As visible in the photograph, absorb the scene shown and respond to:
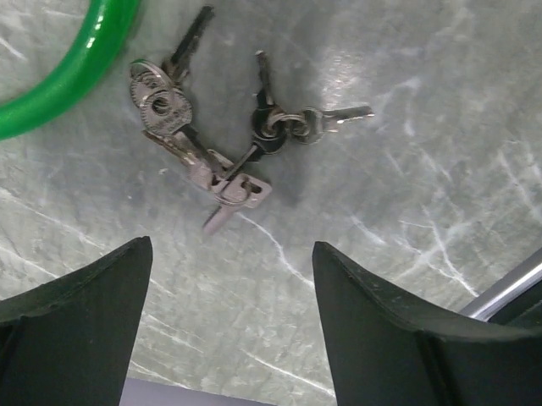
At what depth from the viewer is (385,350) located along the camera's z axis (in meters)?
0.072

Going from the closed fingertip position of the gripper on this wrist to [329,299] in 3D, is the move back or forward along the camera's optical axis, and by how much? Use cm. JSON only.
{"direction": "back", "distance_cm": 2.8}

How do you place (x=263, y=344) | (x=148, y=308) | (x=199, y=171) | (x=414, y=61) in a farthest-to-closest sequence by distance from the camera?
(x=263, y=344)
(x=148, y=308)
(x=199, y=171)
(x=414, y=61)

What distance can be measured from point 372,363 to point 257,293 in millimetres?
134

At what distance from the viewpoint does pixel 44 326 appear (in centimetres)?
6.7

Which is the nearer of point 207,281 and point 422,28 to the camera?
point 422,28

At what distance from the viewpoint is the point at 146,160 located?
15.1cm

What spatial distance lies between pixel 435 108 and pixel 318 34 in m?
0.056

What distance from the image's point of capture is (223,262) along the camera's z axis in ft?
0.631

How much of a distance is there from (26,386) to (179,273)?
0.435 ft

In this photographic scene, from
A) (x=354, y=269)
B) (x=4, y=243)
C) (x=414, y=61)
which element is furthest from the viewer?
(x=4, y=243)

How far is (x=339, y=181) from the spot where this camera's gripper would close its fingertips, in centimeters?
5.6

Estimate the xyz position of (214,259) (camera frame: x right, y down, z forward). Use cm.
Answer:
(-3.0, 2.9, 19.0)

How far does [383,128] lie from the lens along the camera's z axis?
0.150 metres

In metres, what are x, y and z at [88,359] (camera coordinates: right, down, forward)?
(-0.045, 0.039, 0.086)

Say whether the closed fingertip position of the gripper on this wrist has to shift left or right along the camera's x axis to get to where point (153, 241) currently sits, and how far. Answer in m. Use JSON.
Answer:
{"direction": "left", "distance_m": 0.043}

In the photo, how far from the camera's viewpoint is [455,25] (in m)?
0.127

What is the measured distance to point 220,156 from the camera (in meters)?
0.152

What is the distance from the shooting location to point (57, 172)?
5.99 inches

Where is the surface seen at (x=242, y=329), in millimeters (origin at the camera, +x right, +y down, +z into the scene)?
(-18, 80, 230)

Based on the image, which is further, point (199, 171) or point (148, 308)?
point (148, 308)

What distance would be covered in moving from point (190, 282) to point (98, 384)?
10.8 centimetres

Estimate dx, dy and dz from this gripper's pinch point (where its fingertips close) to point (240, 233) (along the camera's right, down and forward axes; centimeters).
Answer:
(0.1, -0.3, 3.1)

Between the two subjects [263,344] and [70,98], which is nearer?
[70,98]

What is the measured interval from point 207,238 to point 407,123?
0.104 meters

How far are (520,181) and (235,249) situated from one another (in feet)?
0.445

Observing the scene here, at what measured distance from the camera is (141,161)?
0.497 feet
